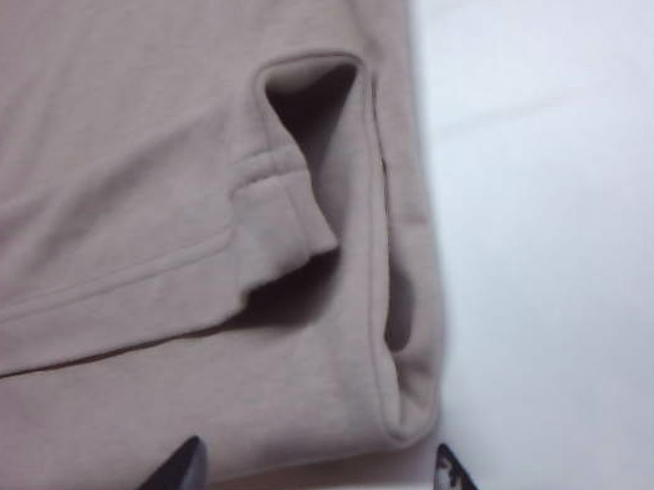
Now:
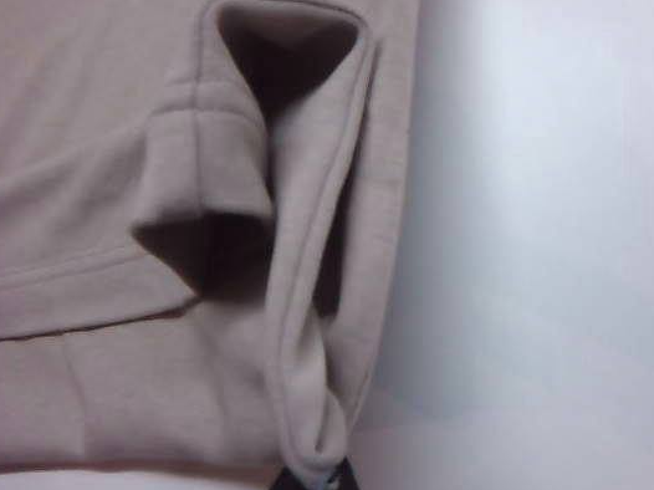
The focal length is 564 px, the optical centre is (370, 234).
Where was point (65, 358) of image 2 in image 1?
out of view
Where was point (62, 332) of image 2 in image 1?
out of view
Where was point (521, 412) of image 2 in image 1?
out of view
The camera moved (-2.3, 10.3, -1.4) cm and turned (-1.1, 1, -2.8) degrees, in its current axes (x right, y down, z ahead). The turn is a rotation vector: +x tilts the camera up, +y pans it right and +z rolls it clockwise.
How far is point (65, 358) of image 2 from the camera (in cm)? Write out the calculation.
In image 1: out of view, so can't triangulate
Estimated depth ≈ 21.0 cm
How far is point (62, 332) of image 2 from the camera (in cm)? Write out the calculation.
In image 1: out of view, so can't triangulate
Estimated depth ≈ 21.3 cm
